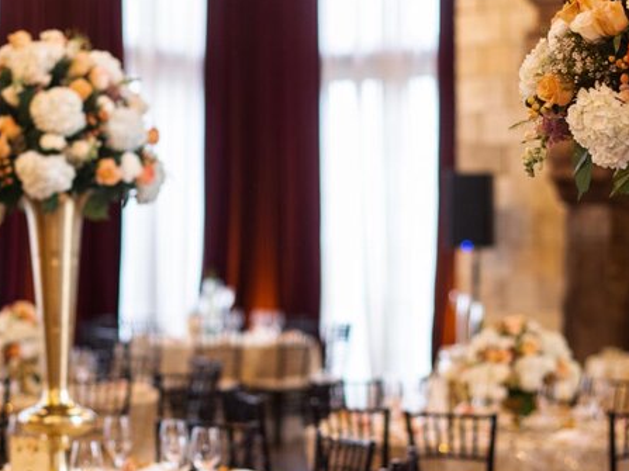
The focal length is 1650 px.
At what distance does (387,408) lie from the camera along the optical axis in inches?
285

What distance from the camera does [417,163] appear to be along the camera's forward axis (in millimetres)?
15975

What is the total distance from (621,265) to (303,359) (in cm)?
276

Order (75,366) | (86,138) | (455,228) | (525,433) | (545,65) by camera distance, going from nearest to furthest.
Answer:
(545,65), (86,138), (525,433), (75,366), (455,228)

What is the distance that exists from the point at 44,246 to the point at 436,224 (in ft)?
34.7

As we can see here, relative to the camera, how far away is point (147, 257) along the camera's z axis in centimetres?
1587

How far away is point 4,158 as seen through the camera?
5317mm

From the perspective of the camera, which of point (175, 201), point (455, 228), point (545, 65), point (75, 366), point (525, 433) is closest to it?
point (545, 65)

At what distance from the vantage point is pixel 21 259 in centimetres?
1474

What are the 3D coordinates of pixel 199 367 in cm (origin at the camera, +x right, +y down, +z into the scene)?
(-72, 82, 1026)

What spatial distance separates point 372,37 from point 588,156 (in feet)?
43.6

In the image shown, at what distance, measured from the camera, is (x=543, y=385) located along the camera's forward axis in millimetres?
7522

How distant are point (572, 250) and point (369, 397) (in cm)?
449

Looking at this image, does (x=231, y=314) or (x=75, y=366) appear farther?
(x=231, y=314)

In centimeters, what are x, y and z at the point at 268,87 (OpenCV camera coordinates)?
(-46, -146, 1640)

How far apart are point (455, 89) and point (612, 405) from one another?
7.11 meters

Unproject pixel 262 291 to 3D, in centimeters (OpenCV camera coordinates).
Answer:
(-52, 56, 1641)

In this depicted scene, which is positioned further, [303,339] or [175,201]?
[175,201]

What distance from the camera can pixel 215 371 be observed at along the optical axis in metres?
10.2

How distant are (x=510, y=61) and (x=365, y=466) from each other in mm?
7745

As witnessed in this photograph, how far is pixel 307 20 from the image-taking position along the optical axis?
53.6ft

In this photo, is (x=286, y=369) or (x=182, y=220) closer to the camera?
(x=286, y=369)

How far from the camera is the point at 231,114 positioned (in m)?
16.4
